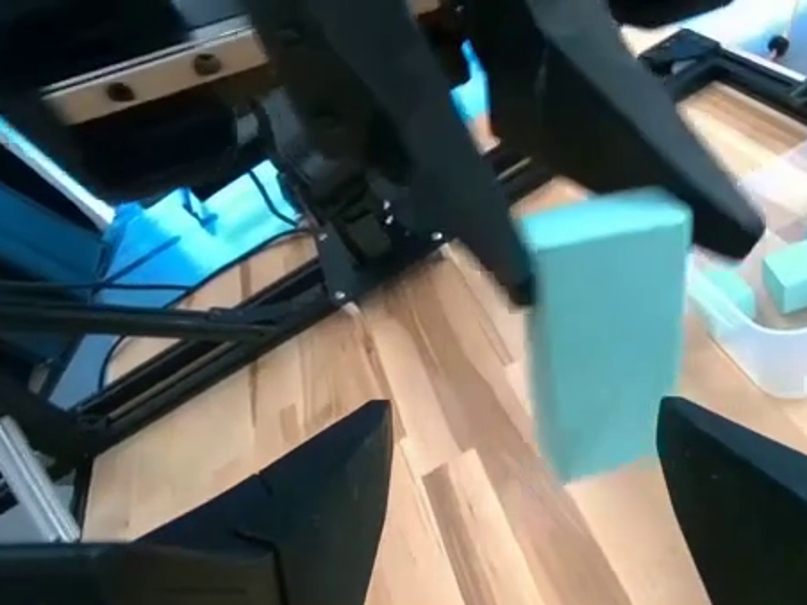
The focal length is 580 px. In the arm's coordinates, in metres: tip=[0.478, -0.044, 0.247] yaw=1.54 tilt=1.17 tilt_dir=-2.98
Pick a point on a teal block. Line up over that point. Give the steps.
Teal block: pixel (611, 241)
Spot straight below the gripper: below the image
Offset right in the image ≈ 0.023 m
Offset up in the image ≈ 0.025 m
Image right, in the arm's axes = (cos(yaw), sin(yaw)) = (cos(1.54), sin(1.54)) = (0.031, 1.000)
Image up, in the arm's axes = (-sin(yaw), cos(yaw)) = (-1.000, 0.031)
Move = offset right × image right + offset up × image up = 0.023 × (0.031, 1.000) + 0.025 × (-1.000, 0.031) = (-0.024, 0.024) m
Target = tip + move = (0.478, -0.044) + (-0.024, 0.024) = (0.454, -0.020) m
Length of the move = √((-0.024)² + 0.024²) = 0.034 m
Lined up to begin with (within 0.02 m)? 0.034 ≥ 0.02, so no
